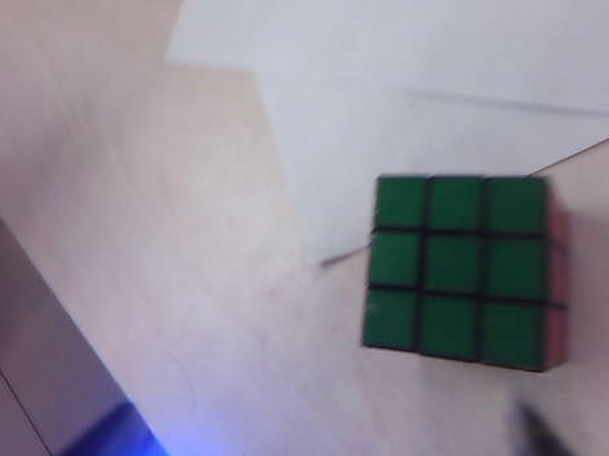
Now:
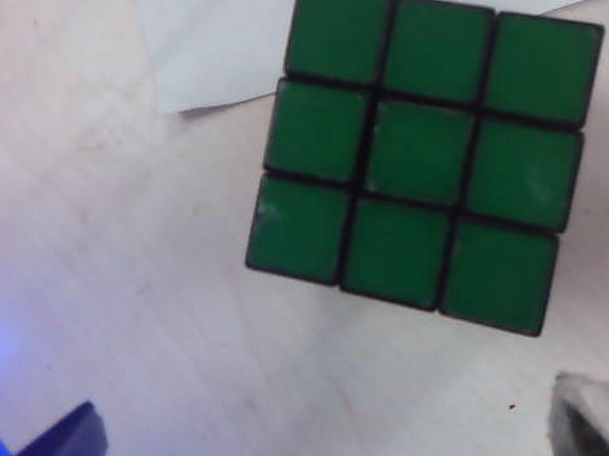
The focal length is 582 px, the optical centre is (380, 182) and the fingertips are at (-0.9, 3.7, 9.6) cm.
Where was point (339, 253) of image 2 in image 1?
[415, 330]
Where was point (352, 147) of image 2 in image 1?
[415, 263]
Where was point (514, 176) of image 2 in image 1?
[515, 268]
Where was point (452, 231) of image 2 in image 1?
[478, 308]
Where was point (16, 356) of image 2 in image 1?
[222, 449]
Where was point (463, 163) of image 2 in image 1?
[482, 264]
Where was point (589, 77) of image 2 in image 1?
[541, 206]
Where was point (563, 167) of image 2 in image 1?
[539, 260]
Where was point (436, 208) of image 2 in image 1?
[467, 295]
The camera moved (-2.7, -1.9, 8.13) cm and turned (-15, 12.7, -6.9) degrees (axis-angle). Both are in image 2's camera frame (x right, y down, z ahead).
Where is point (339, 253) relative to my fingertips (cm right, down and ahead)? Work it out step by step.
Match in image 1: (415, 330)
Lens distortion: small
Without the rotation = (415, 330) rotated by (15, -12.7, 6.9) degrees = (277, 171)
Disparity in y = 171 - 253 = -82 px
Pixels from centre = 171 - 182 = -11 px
Depth = (focal length × move down - pixels from centre × move ahead) / disparity = (582 × (-1.9) - (-11) × 8.13) / (-82) = (-1105.8 - (-89.43)) / (-82) = -1016.37 / (-82) = 12.4 cm
Right of the camera = (x - centre x) × depth / focal length = (339 - 380) × 12.4 / 582 = -0.9 cm
Down from the camera = (y - centre y) × depth / focal length = (253 - 182) × 12.4 / 582 = 1.5 cm
Offset = (right, down, depth) - fingertips = (-0.9, 1.5, 12.4) - (-0.9, 3.7, 9.6) = (0.0, -2.2, 2.8) cm
Between the fingers? no
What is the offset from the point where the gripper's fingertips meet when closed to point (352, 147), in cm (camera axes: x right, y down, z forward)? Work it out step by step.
Match in image 1: (415, 263)
Lens distortion: small
Without the rotation = (415, 263) rotated by (15, -12.7, 6.9) degrees = (284, 105)
Disparity in x = 284 - 352 = -68 px
Pixels from centre = 284 - 380 = -96 px
Depth = (focal length × move right - pixels from centre × move ahead) / disparity = (582 × (-2.7) - (-96) × 8.13) / (-68) = (-1571.4 - (-780.48)) / (-68) = -790.92 / (-68) = 11.6 cm
Right of the camera = (x - centre x) × depth / focal length = (352 - 380) × 11.6 / 582 = -0.6 cm
Down from the camera = (y - centre y) × depth / focal length = (147 - 182) × 11.6 / 582 = -0.7 cm
Offset = (right, down, depth) - fingertips = (-0.6, -0.7, 11.6) - (-0.9, 3.7, 9.6) = (0.3, -4.4, 2.0) cm
Between the fingers? no
